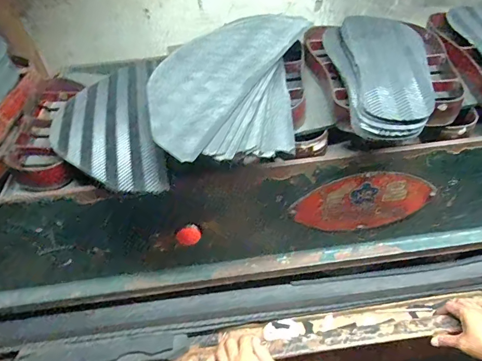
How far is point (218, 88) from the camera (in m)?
0.529
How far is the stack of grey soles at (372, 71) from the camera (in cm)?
55.9
